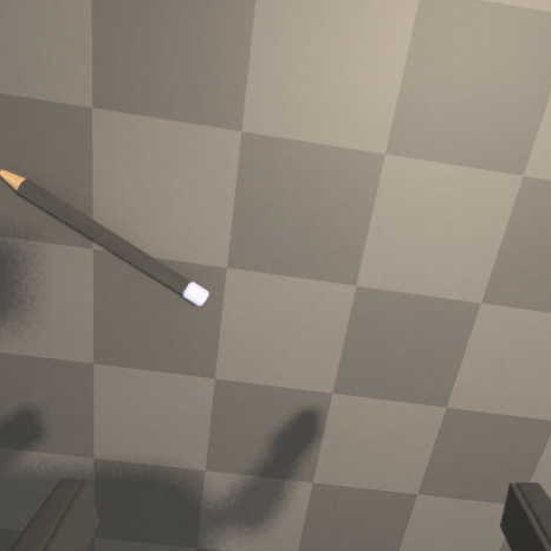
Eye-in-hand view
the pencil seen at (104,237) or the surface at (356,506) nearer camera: pencil seen at (104,237)
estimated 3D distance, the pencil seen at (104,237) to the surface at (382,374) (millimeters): 145
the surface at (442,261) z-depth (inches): 8.0
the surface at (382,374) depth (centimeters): 22.4
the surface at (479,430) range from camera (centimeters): 23.6
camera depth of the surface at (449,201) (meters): 0.192
